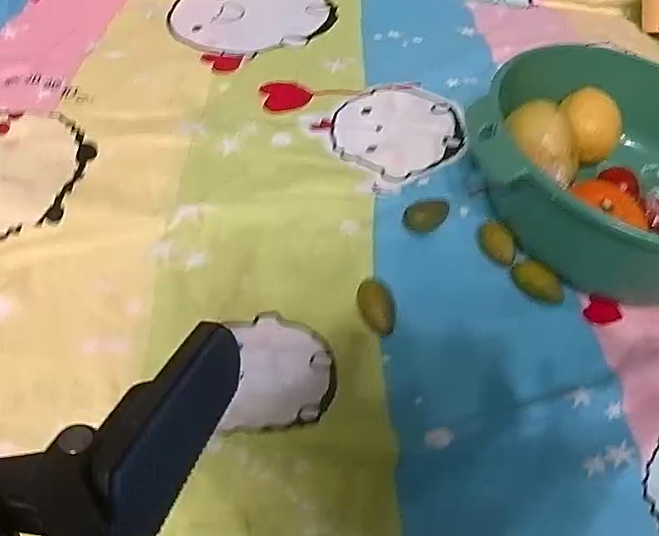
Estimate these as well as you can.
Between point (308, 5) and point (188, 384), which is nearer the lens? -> point (188, 384)
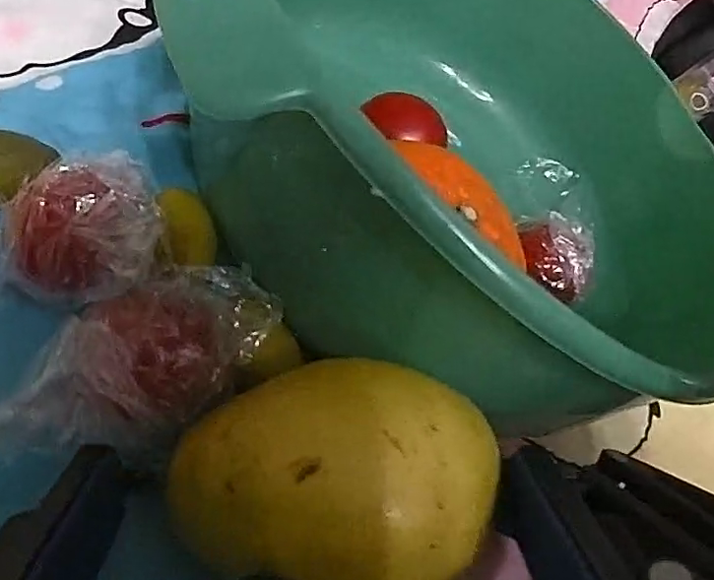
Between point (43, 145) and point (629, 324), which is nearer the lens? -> point (43, 145)
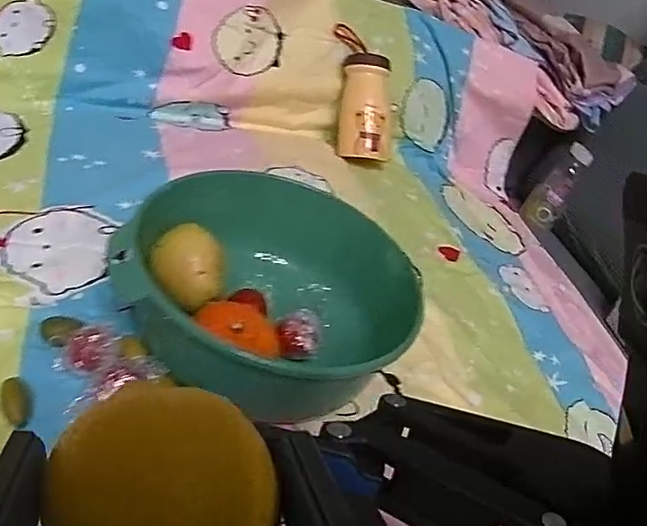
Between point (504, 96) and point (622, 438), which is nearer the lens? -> point (622, 438)
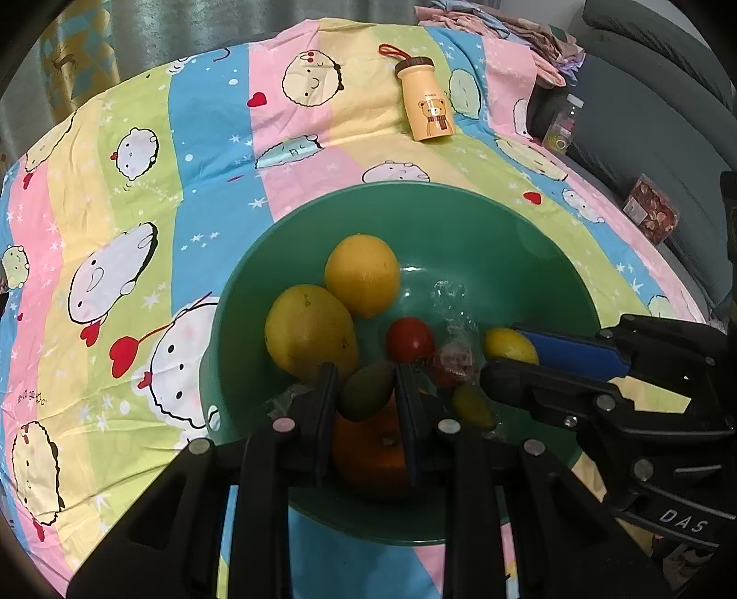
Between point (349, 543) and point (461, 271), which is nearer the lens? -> point (349, 543)
